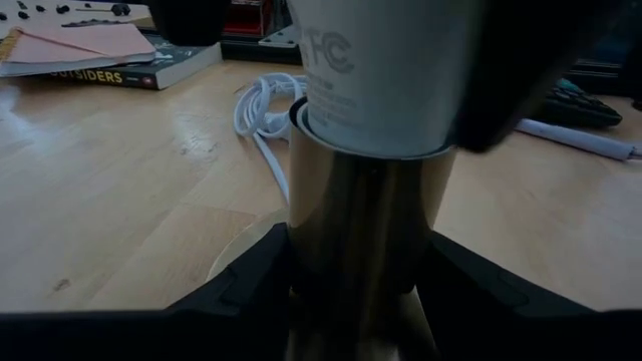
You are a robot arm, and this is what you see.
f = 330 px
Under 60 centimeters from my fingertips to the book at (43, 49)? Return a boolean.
True

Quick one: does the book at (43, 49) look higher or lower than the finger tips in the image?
Higher

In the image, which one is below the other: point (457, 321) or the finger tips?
Point (457, 321)

